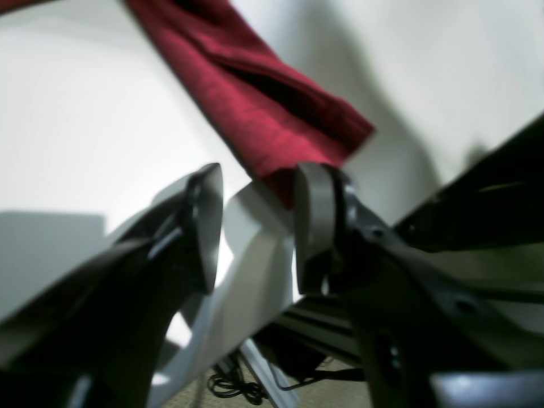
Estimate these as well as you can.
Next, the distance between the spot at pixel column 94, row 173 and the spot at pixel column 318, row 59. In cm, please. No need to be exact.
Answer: 10cm.
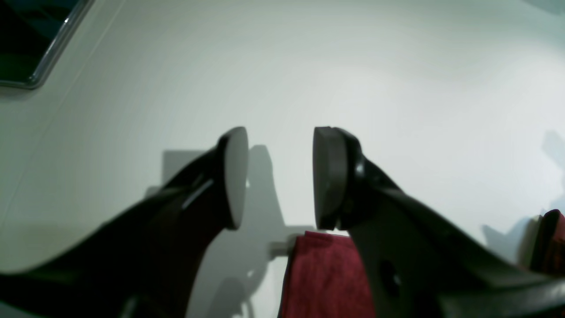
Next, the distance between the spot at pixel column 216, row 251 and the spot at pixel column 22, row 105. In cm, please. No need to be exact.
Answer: 23cm.
